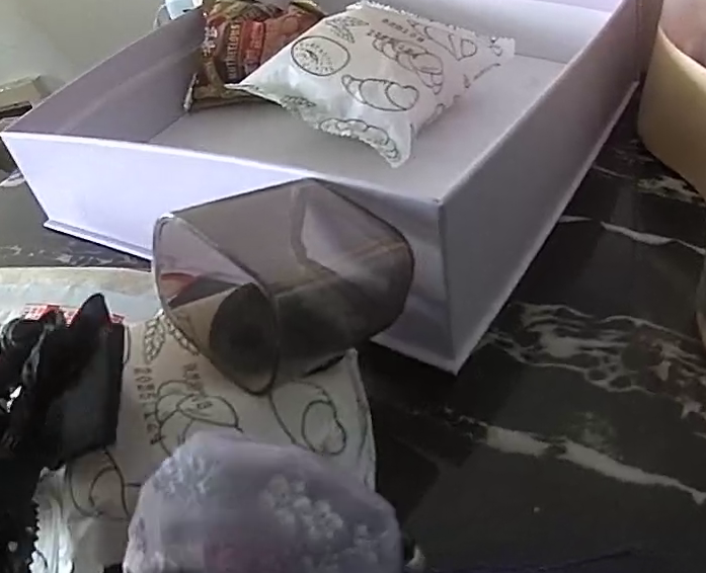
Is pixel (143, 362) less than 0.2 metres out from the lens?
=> yep
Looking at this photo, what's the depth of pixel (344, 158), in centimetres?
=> 27.5 centimetres
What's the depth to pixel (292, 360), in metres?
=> 0.132 metres
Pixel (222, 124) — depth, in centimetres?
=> 32.6 centimetres
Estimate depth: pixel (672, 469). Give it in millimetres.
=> 147 millimetres
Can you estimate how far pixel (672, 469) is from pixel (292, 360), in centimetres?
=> 10.5 centimetres
